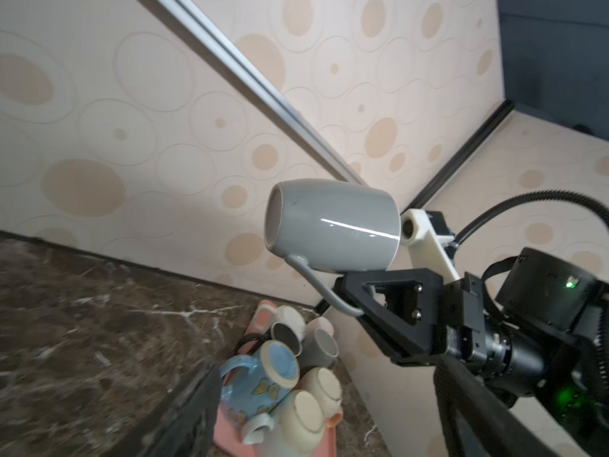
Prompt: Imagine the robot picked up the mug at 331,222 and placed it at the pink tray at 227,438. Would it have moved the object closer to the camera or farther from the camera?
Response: Farther

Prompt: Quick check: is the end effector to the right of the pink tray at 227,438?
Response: Yes

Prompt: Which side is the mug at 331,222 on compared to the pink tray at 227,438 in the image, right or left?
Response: Right

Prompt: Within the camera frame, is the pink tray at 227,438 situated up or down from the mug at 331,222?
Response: Down

